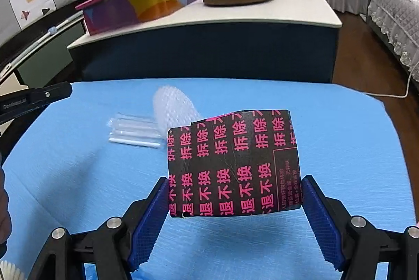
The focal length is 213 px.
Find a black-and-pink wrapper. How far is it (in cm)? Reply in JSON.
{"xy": [231, 163], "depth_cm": 10.5}
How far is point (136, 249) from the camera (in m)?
0.063
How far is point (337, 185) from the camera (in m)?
0.187
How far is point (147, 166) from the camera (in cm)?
22.9
